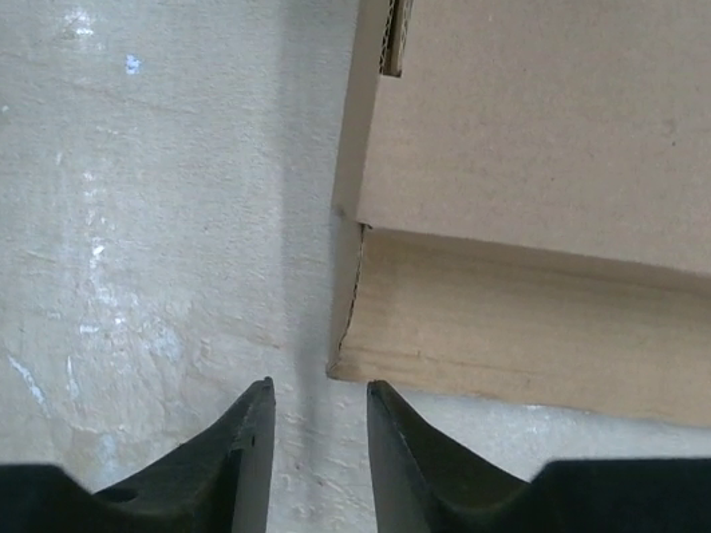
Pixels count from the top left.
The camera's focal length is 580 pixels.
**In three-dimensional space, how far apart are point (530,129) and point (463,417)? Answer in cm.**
about 9.9 centimetres

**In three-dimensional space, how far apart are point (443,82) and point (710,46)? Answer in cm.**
about 5.6 centimetres

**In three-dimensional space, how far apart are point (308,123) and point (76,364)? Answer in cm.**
about 10.0 centimetres

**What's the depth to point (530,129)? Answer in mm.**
about 121 millimetres

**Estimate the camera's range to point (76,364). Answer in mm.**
about 172 millimetres

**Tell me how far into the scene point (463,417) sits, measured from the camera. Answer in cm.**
about 18.5 centimetres

